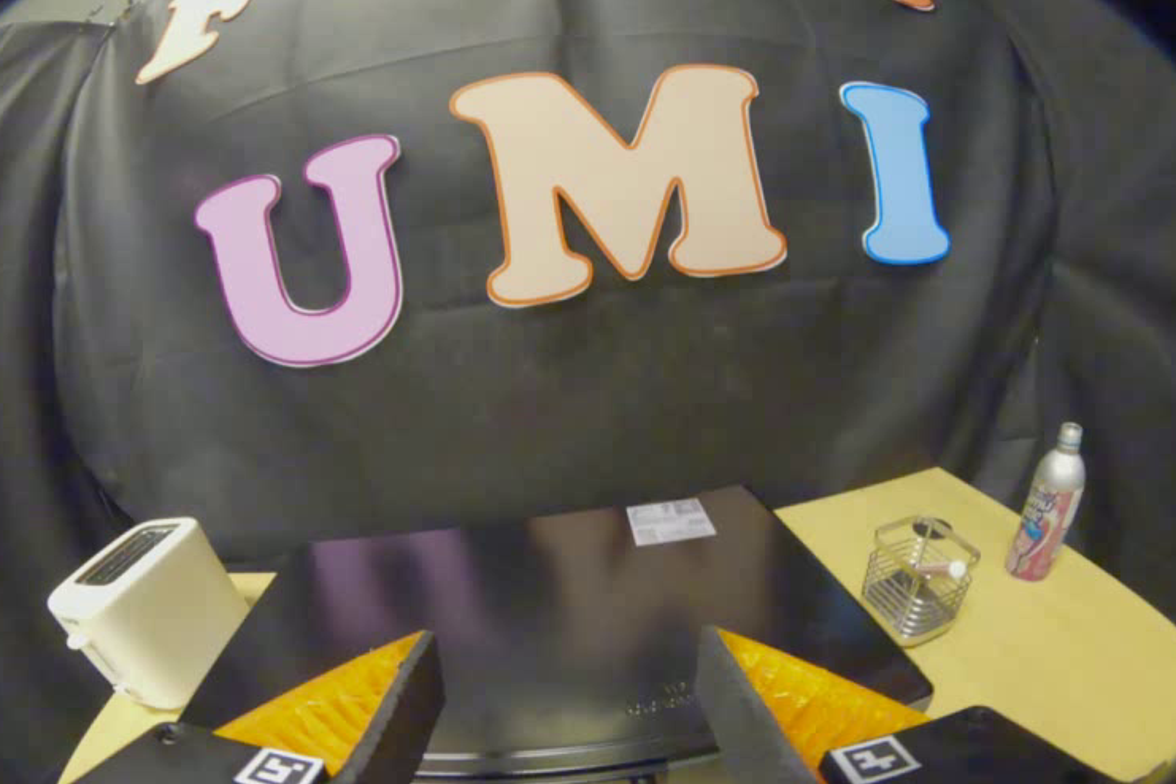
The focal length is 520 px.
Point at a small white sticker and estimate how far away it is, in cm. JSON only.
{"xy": [670, 522], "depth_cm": 29.9}
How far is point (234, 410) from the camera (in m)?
0.58
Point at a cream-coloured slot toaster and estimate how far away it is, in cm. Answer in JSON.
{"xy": [146, 607], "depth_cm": 33.0}
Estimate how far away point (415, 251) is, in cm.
52.7
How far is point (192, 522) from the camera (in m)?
0.45
